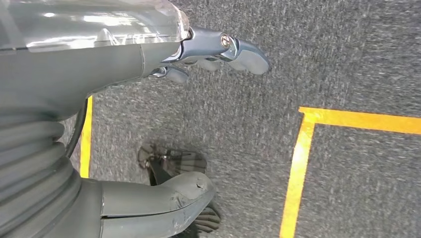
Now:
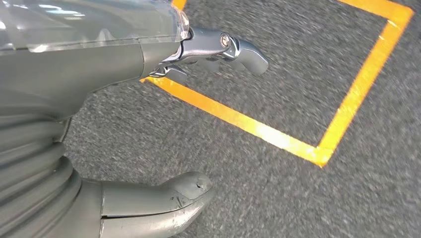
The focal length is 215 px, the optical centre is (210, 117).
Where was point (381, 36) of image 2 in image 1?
out of view
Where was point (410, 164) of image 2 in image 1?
out of view
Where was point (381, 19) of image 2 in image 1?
out of view
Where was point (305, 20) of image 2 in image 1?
out of view
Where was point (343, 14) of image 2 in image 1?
out of view
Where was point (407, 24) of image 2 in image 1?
out of view
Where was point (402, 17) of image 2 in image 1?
out of view
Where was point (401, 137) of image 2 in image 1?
out of view
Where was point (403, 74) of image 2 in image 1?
out of view
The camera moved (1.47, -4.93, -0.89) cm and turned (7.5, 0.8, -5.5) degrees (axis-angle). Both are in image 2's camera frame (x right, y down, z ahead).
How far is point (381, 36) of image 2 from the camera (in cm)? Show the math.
Match in image 1: out of view, so can't triangulate
Estimated depth: about 18.6 cm
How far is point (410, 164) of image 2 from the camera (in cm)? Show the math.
Match in image 1: out of view, so can't triangulate
Estimated depth: about 17.4 cm
